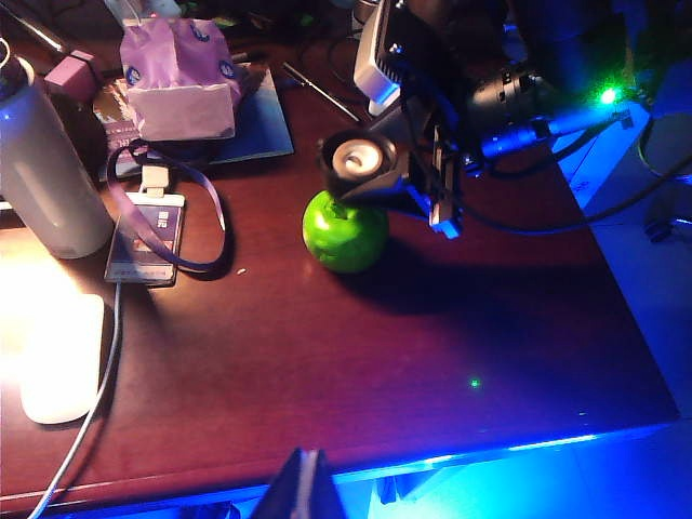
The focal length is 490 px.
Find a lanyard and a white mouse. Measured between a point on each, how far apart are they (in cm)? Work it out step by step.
Lanyard: pixel (146, 234), depth ≈ 48.2 cm
White mouse: pixel (61, 356), depth ≈ 40.7 cm
Gap in the image plane ≈ 11.2 cm
Depth gap = 48.2 - 40.7 = 7.5 cm
Distance = sqrt(gap in the image plane^2 + depth gap^2) = sqrt(11.2^2 + 7.5^2) = 13.5 cm
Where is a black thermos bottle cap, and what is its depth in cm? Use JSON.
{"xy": [356, 160], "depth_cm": 40.2}
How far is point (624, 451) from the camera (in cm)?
120.3
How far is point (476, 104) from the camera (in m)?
0.337
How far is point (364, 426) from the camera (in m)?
0.411
